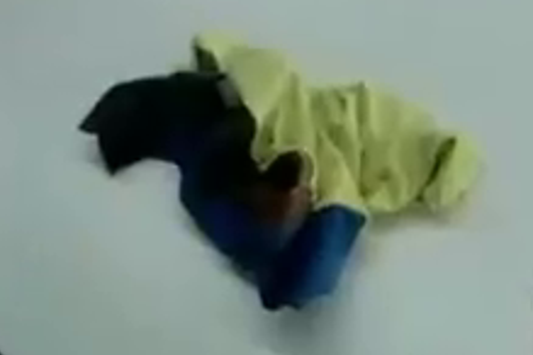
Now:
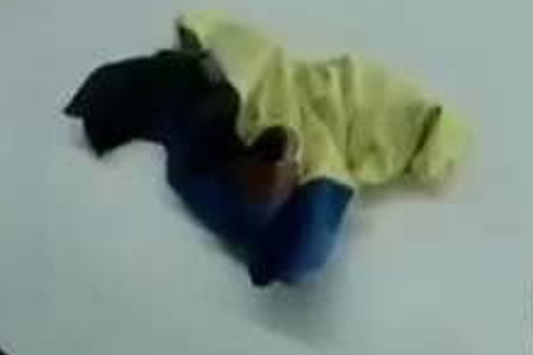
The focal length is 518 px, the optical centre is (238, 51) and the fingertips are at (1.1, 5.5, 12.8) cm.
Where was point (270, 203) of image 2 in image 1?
[283, 228]
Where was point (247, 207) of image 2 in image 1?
[259, 231]
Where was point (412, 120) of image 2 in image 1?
[425, 150]
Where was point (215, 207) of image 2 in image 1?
[226, 230]
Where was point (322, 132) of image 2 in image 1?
[337, 158]
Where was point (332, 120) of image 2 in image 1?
[346, 147]
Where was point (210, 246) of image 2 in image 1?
[221, 268]
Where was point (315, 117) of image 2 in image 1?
[330, 144]
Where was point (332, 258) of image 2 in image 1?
[341, 284]
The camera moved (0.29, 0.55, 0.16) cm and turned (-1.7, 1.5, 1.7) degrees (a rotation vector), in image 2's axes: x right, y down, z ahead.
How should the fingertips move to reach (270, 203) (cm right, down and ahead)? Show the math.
Match in image 1: (283, 228)
Lens distortion: small
Without the rotation = (283, 228) rotated by (1.7, -1.5, -1.7) degrees = (274, 209)
Parallax in y = 209 − 203 = 6 px, too small to triangulate
Depth ≈ 28.3 cm
Right of the camera ≈ 1.8 cm
Down from the camera ≈ 8.6 cm
From the fingertips = (right, down, depth) − fingertips = (1.8, 8.6, 28.3) − (1.1, 5.5, 12.8) = (0.7, 3.1, 15.5) cm
Between the fingers? no
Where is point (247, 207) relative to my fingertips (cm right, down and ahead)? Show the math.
Match in image 1: (259, 231)
Lens distortion: small
Without the rotation = (259, 231) rotated by (1.7, -1.5, -1.7) degrees = (250, 213)
Parallax in y = 213 − 207 = 6 px, too small to triangulate
Depth ≈ 29.5 cm
Right of the camera ≈ 0.5 cm
Down from the camera ≈ 9.2 cm
From the fingertips = (right, down, depth) − fingertips = (0.5, 9.2, 29.5) − (1.1, 5.5, 12.8) = (-0.6, 3.7, 16.7) cm
Between the fingers? no
